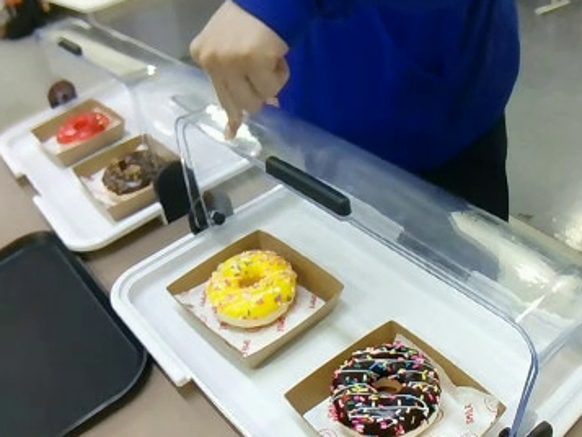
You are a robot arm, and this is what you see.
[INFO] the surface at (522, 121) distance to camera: 247cm
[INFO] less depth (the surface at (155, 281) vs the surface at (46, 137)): the surface at (155, 281)
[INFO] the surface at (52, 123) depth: 100cm
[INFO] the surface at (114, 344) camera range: 60cm
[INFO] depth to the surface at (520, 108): 256cm
